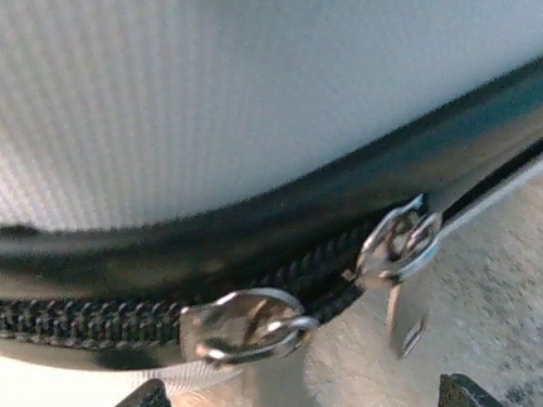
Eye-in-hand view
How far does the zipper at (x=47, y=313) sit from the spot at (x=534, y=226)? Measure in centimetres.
Around 20.6 centimeters.
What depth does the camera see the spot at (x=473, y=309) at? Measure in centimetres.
18.6 centimeters, roughly.
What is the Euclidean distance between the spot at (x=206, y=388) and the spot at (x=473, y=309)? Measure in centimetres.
Around 10.6 centimeters, point to point.
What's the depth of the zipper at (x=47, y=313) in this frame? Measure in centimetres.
Roughly 7.8 centimeters.
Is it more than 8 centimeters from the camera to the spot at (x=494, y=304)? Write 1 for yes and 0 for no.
1
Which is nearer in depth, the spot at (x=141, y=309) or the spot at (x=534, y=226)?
The spot at (x=141, y=309) is the nearer one.
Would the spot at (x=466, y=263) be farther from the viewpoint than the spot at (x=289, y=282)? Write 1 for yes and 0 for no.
1
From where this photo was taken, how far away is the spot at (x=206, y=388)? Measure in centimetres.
Maybe 15.3 centimeters.
